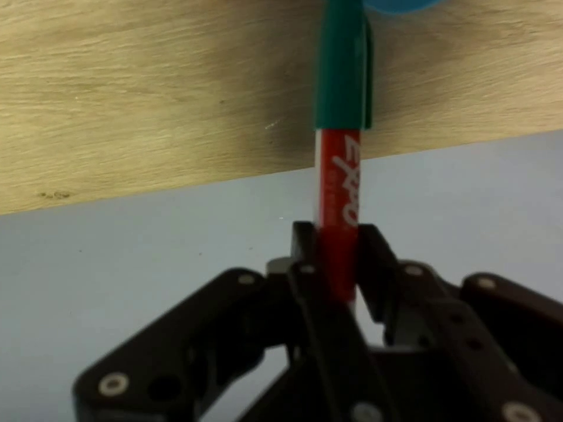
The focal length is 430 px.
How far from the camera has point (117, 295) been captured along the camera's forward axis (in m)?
0.701

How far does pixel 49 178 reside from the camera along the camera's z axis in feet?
1.088

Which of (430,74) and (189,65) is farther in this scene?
(430,74)

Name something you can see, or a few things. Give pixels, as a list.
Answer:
- container (401, 4)

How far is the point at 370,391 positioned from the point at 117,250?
73.3 cm

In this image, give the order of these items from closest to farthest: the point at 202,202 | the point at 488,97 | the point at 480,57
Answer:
the point at 480,57, the point at 488,97, the point at 202,202

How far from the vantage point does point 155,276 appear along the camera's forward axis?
71.0cm

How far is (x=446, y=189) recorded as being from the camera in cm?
72.4

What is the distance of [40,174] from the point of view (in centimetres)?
32.7

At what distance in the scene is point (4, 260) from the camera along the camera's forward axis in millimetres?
753

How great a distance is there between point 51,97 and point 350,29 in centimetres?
21.0

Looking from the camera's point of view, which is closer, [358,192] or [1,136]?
[358,192]

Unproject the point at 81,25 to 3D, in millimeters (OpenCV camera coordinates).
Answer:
(-114, -106, 238)

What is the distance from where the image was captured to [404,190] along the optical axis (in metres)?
0.728

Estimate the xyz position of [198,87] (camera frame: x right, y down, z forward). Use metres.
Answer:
(-0.055, -0.081, 0.280)

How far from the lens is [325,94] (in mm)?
158

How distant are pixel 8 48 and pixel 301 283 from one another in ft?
0.778

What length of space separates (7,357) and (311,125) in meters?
0.655
